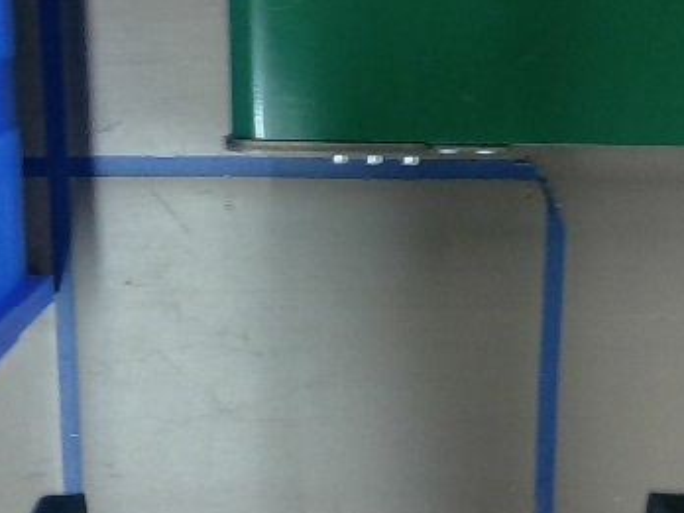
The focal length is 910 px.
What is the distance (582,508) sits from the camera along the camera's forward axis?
1.590 feet

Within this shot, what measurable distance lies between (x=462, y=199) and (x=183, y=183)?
135mm

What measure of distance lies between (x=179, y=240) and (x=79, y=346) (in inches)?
2.95

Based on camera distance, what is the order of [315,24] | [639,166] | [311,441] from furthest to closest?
1. [311,441]
2. [639,166]
3. [315,24]

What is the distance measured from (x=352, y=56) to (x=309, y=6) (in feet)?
0.084

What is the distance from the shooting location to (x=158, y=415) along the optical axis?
18.35 inches

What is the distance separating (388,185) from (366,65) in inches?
3.70

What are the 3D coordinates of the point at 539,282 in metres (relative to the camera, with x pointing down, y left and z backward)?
(0.012, -0.097, -0.455)

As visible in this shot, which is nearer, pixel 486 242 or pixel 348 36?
pixel 348 36

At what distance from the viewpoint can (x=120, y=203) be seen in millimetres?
438

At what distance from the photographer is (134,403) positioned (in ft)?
1.523

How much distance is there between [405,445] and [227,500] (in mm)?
96

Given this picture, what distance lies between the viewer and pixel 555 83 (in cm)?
36.1

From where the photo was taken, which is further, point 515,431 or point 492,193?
point 515,431

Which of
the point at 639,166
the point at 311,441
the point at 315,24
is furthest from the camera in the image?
the point at 311,441

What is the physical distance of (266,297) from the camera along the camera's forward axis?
0.452 metres

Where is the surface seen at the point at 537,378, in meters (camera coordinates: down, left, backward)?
(0.060, -0.098, -0.467)

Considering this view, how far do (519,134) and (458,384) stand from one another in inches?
5.99

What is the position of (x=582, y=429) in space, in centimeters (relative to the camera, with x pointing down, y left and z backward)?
(8.7, -12.1, -47.4)

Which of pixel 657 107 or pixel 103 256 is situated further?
pixel 103 256

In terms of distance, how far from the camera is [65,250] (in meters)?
0.443

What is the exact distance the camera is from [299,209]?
1.450ft

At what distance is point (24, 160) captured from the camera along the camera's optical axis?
431 millimetres
